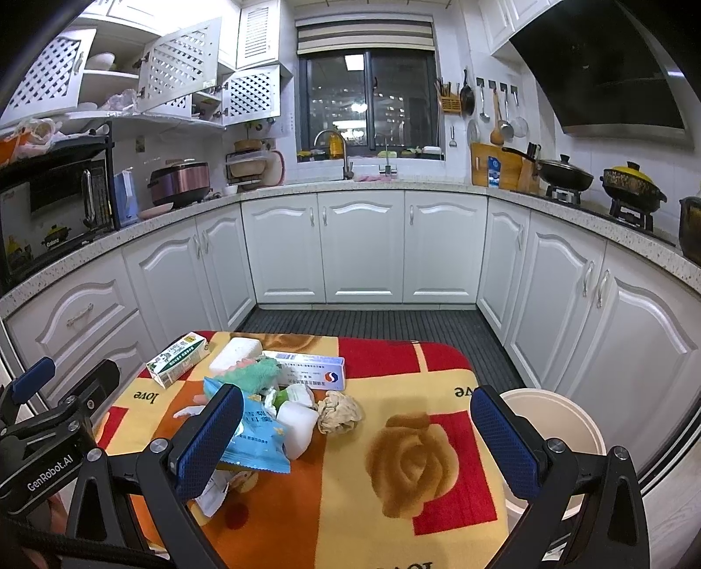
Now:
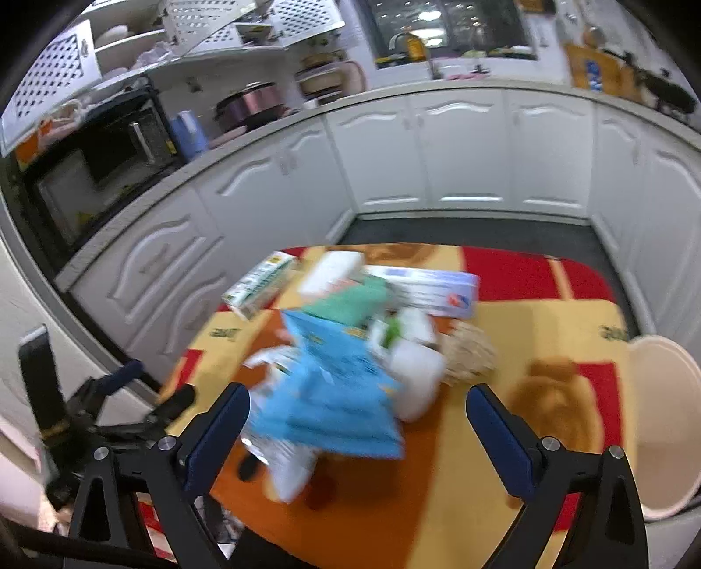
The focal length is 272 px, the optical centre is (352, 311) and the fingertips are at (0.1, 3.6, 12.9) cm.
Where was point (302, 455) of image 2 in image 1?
[219, 482]
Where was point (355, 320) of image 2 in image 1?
[256, 389]
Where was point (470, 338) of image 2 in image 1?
[338, 401]
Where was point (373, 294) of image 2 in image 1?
[269, 370]
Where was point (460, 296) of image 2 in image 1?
[333, 374]
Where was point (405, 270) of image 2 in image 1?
[292, 355]
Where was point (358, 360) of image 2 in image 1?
[259, 414]
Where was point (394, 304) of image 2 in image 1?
[284, 381]
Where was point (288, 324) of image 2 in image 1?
[207, 386]
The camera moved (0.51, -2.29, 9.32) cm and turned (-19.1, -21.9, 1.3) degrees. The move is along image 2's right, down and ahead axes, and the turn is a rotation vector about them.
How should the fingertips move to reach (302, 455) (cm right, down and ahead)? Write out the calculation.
Same point in image 1: (219, 482)
Lens distortion: too large to triangulate
Depth ≈ 18.5 cm
Right of the camera ≈ -3.9 cm
Down from the camera ≈ 11.1 cm
Offset = (right, down, depth) − fingertips = (-3.9, 11.1, 18.5) − (0.1, 3.6, 12.9) = (-4.0, 7.5, 5.6) cm
Between the fingers? no
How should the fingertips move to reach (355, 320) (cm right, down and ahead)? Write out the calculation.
Same point in image 1: (256, 389)
Lens distortion: too large to triangulate
Depth ≈ 23.5 cm
Right of the camera = (x − centre x) × depth / focal length = (355 − 352) × 23.5 / 272 = 0.3 cm
Down from the camera = (y − centre y) × depth / focal length = (320 − 311) × 23.5 / 272 = 0.8 cm
Offset = (right, down, depth) − fingertips = (0.3, 0.8, 23.5) − (0.1, 3.6, 12.9) = (0.2, -2.8, 10.6) cm
Between the fingers? no
